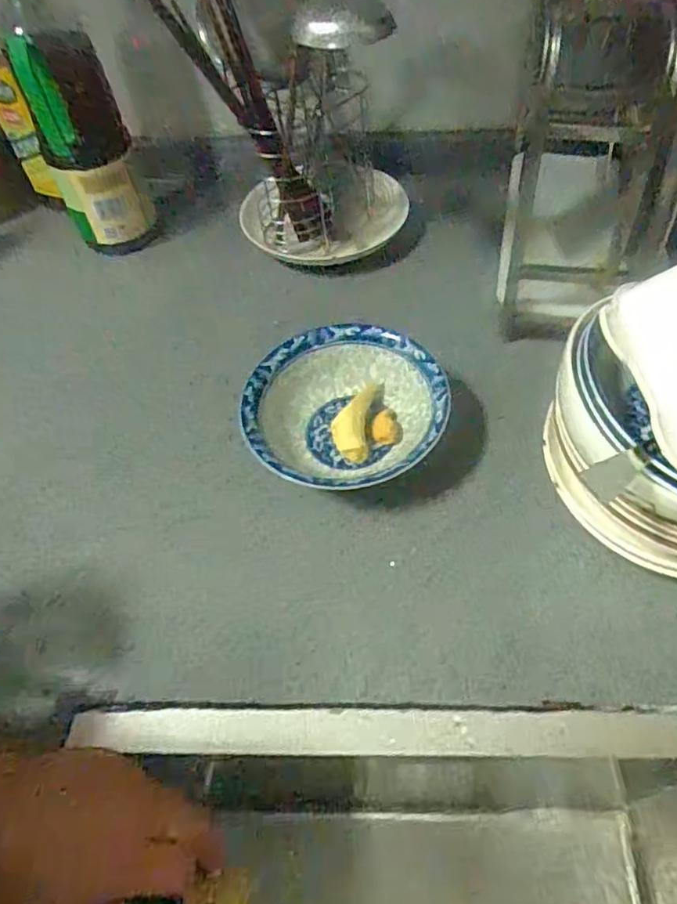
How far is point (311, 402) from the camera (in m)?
0.451
